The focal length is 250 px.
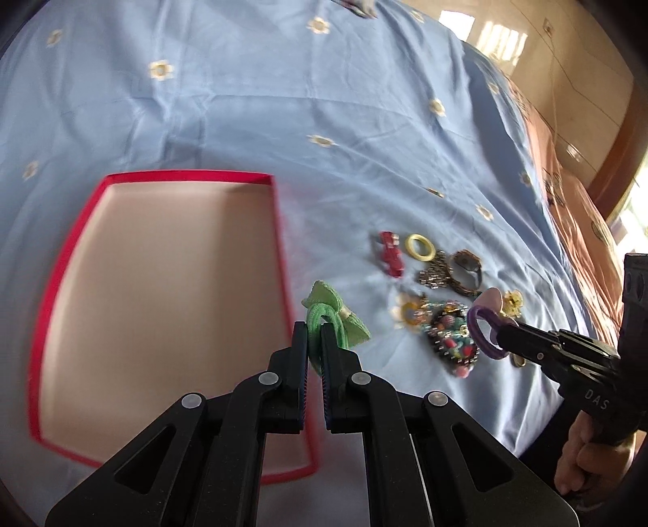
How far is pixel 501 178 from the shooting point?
49.6 centimetres

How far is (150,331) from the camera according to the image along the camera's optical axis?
6.29 inches

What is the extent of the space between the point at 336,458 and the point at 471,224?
0.356 metres

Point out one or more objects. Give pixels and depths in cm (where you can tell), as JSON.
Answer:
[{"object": "red box", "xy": [275, 244]}, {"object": "blue flowered bedsheet", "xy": [283, 101], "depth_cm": 38.6}, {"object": "green bow hair tie", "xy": [338, 316]}]

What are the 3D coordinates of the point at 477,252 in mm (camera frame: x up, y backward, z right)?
(20, -301, 236)

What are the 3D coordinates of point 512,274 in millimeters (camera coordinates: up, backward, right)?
(-12, -299, 314)

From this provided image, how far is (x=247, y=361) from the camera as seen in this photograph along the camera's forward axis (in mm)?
168

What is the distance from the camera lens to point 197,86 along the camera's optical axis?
0.320m

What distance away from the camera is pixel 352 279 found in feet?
0.773

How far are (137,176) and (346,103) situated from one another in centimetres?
39.6

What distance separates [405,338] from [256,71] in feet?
1.596

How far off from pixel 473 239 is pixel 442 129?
0.325 meters

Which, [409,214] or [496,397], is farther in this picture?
[409,214]

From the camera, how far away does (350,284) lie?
23.2cm

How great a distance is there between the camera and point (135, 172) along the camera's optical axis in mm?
221

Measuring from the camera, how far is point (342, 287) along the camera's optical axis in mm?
227

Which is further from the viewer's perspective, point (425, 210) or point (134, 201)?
point (425, 210)
